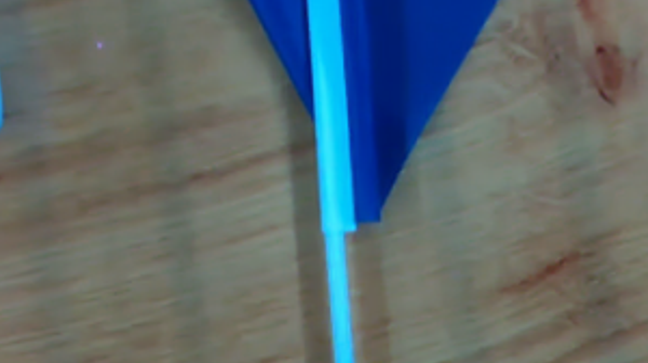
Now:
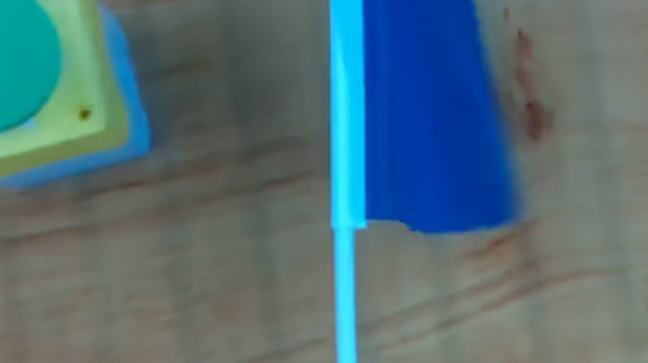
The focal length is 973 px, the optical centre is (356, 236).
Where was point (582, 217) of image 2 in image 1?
out of view
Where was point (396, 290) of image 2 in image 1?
[394, 345]
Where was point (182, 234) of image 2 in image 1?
[56, 261]
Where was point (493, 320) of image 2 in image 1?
out of view
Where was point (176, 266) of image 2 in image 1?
[47, 312]
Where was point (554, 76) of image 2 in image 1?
[637, 5]
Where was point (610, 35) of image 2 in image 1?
out of view
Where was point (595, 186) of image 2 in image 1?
out of view
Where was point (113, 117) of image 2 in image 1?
out of view
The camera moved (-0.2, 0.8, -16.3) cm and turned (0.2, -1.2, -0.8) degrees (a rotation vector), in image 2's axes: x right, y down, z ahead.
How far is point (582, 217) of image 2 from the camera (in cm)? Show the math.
Match in image 1: out of view, so can't triangulate
Depth by eye ~ 44.2 cm
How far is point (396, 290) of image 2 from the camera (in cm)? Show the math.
Match in image 1: (394, 345)
Lens distortion: small
With the camera's turn undone = (394, 345) rotated by (-0.2, 1.2, 0.8) degrees = (413, 349)
Shift in y = 349 - 290 = 59 px
Pixels from centre = 349 - 236 = 113 px
Depth = (focal length * move down - pixels from centre * move ahead) / shift = (973 * 0.8 - 113 * (-16.3)) / 59 = (778.4 - (-1841.9)) / 59 = 2620.3 / 59 = 44.4 cm
